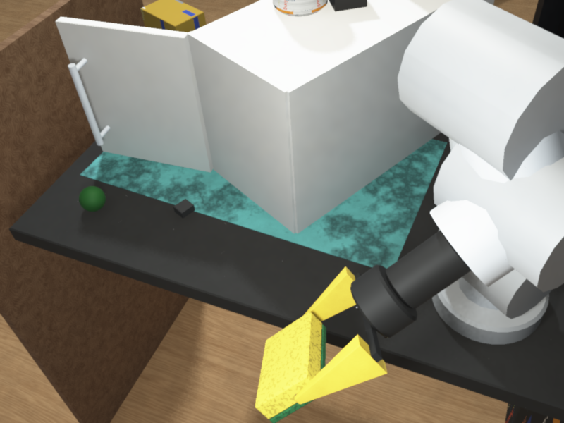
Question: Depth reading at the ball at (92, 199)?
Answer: It's roughly 34.6 inches from the lens.

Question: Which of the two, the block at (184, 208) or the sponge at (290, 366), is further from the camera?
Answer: The more distant is the block.

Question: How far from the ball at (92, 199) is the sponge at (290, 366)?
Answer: It comes to 19.2 inches.

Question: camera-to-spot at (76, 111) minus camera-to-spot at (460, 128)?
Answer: Depth difference is 29.6 inches.

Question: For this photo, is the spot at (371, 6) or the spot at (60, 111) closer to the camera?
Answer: The nearer one is the spot at (371, 6).

